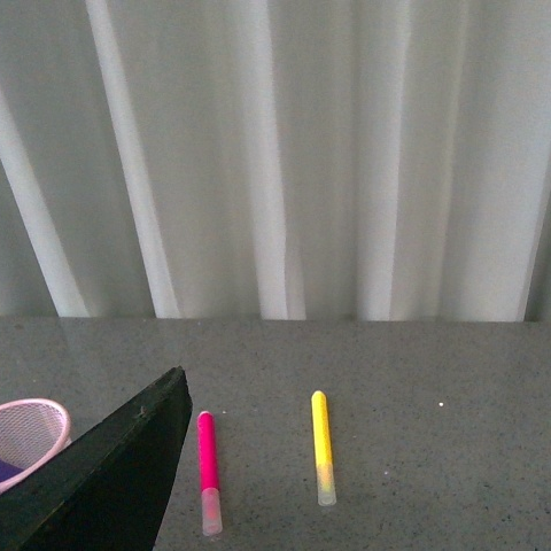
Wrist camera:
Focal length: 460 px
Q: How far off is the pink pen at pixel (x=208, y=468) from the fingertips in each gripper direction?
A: Roughly 0.123 m left, 0.291 m down and 0.201 m forward.
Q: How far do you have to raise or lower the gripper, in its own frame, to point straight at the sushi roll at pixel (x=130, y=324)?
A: The camera can't see the sushi roll from here.
